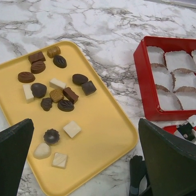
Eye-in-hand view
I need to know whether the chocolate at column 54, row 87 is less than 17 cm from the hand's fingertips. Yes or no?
no
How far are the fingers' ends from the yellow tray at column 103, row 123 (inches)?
My estimate: 9.6 in.
